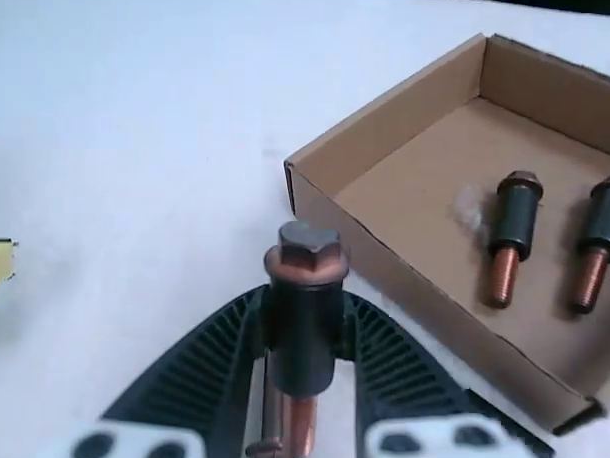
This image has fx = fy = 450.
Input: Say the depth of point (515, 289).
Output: Roughly 22.0 cm
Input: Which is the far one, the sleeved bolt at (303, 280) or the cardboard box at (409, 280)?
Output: The cardboard box
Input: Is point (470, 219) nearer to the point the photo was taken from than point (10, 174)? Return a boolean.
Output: True
